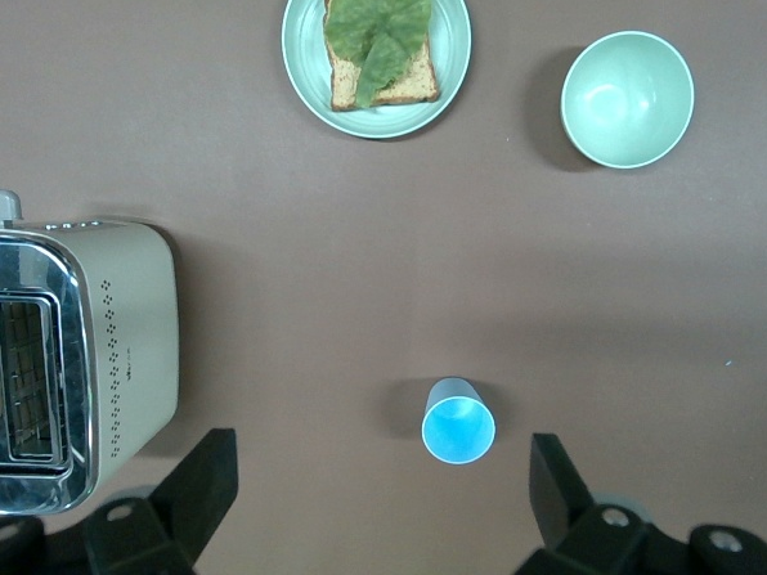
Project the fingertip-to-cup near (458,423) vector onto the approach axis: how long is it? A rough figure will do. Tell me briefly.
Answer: About 413 millimeters along the axis.
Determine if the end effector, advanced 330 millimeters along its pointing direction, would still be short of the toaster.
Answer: No
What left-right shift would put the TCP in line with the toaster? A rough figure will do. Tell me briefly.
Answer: 264 millimeters to the left, more or less.
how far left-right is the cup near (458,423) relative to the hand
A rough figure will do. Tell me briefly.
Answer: About 60 millimeters to the right, I think.
